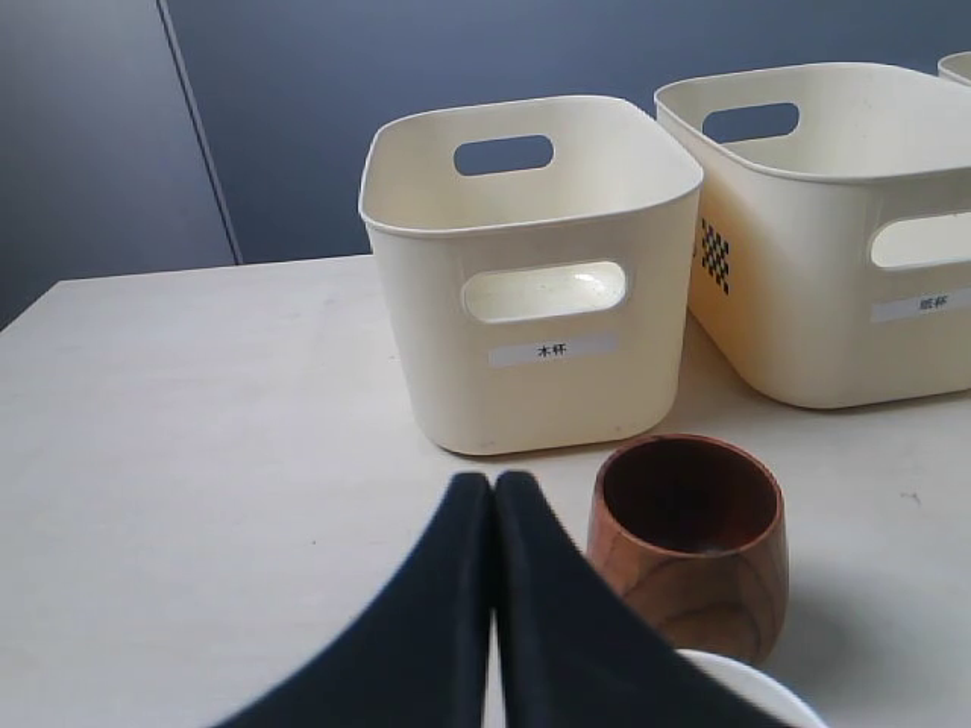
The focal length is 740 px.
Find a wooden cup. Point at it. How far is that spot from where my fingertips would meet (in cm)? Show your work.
Where the fingertips would meet: pixel (493, 529), depth ≈ 12.0 cm
Wooden cup: pixel (692, 539), depth ≈ 34.6 cm
Ahead = object depth − fingertip depth = 34.6 − 12.0 = 22.6 cm
Right of the fingertips ≈ 9.5 cm
Down from the fingertips ≈ 6.4 cm
Total distance = √(ahead² + right² + down²) = √(22.6² + 9.5² + 6.4²) = 25.3 cm
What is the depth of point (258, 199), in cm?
104.3
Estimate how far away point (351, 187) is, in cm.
103.8
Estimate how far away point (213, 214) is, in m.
1.05
